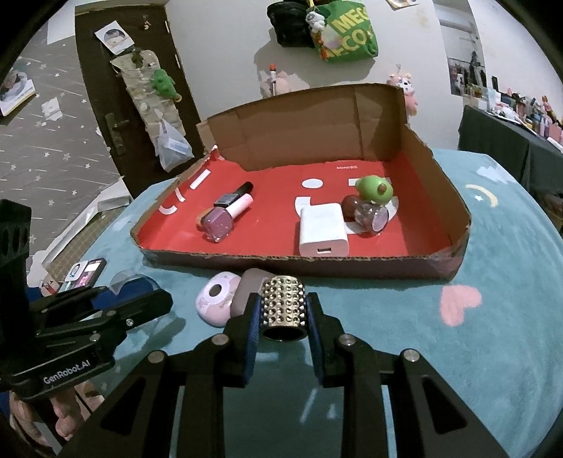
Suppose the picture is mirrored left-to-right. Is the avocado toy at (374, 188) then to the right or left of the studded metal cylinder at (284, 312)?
left
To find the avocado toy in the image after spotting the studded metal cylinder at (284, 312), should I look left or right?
right
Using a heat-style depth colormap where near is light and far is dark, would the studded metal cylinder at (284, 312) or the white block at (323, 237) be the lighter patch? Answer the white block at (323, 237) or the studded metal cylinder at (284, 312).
the studded metal cylinder
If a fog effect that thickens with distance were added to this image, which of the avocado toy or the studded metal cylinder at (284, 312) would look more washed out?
the avocado toy
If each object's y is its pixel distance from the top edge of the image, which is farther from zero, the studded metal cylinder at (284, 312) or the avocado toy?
the studded metal cylinder
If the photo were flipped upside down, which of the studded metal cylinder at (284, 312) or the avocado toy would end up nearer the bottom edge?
the avocado toy
